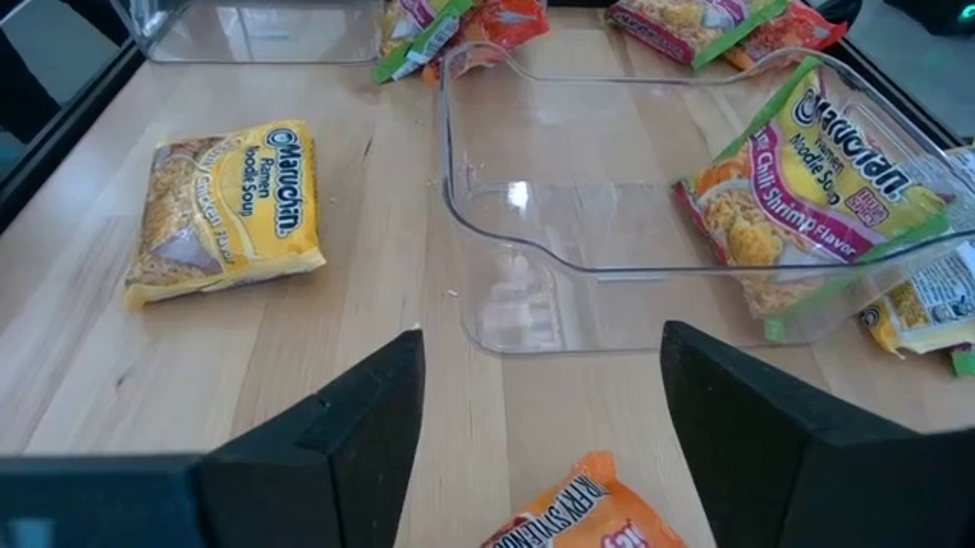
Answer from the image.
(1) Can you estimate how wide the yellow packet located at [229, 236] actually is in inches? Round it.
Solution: 4 inches
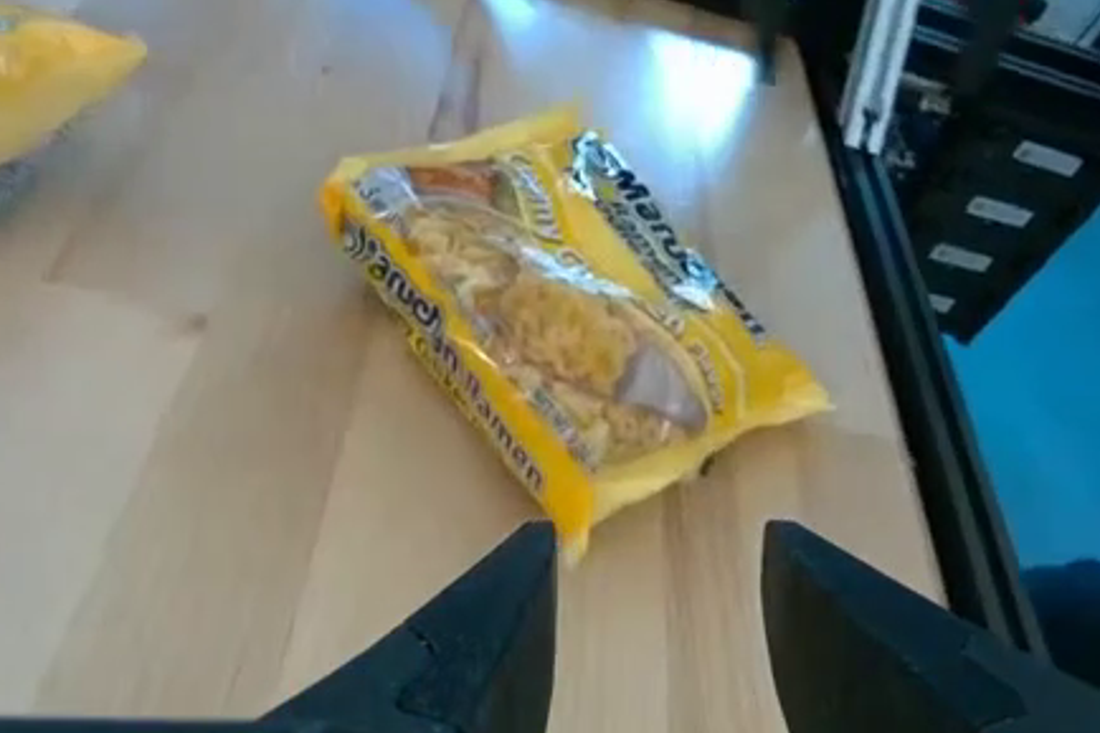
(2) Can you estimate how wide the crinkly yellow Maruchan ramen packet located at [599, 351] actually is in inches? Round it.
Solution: 5 inches
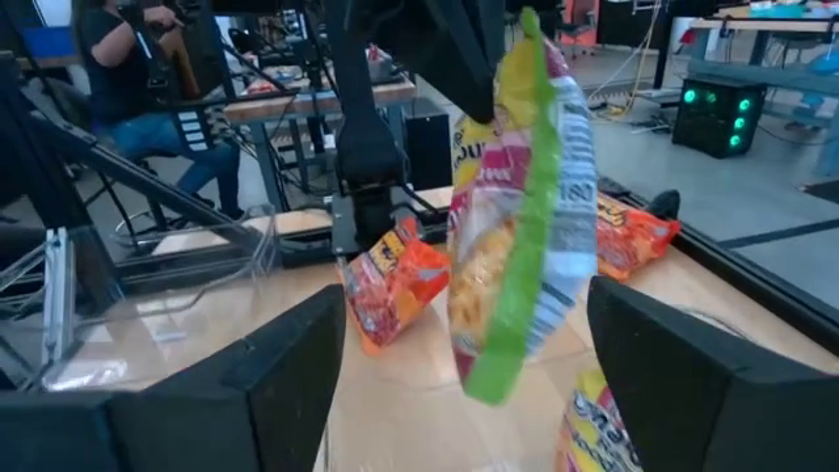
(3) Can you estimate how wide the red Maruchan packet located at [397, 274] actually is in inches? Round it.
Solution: 4 inches
